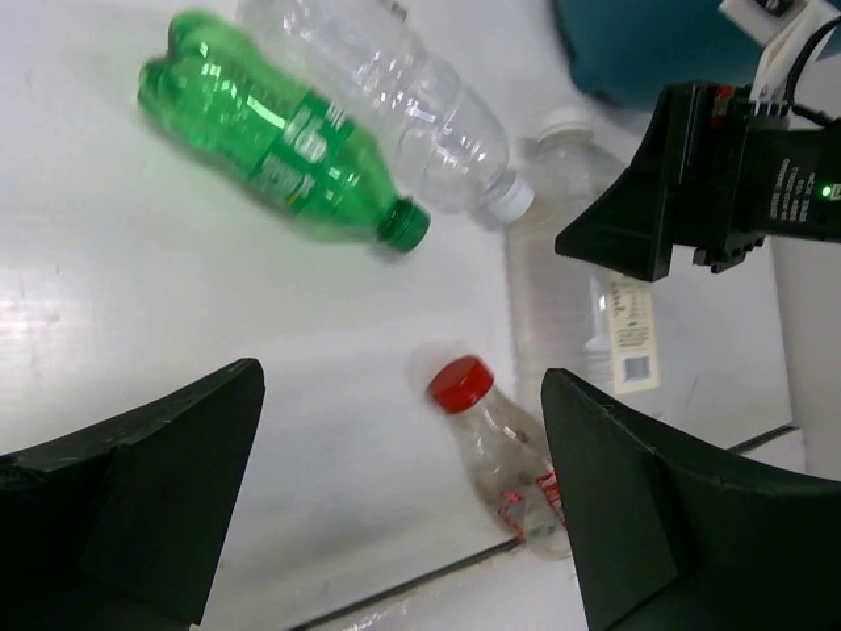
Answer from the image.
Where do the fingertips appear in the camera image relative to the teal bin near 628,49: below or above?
below

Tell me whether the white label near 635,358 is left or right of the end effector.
right

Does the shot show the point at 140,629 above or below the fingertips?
below

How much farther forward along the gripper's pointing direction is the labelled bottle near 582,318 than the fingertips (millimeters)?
135 millimeters

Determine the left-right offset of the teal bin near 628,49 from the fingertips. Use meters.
right 0.17 meters

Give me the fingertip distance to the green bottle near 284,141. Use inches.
6 inches

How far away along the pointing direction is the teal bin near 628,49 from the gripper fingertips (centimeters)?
34 centimeters

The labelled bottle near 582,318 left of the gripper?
no

